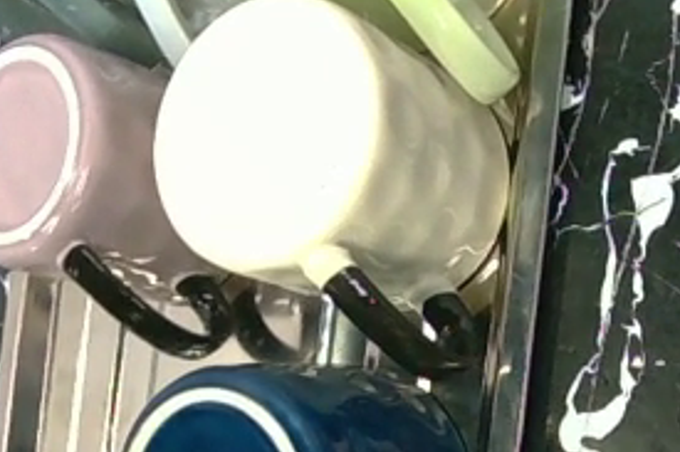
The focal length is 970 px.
> In the camera's image, would moving the lilac mug seen at (53, 191) straight to the left head it toward the cream mug seen at (327, 164)?
no
> If this photo were flipped left-to-right, would the lilac mug seen at (53, 191) be to the left or right of the cream mug seen at (327, 164)?
right
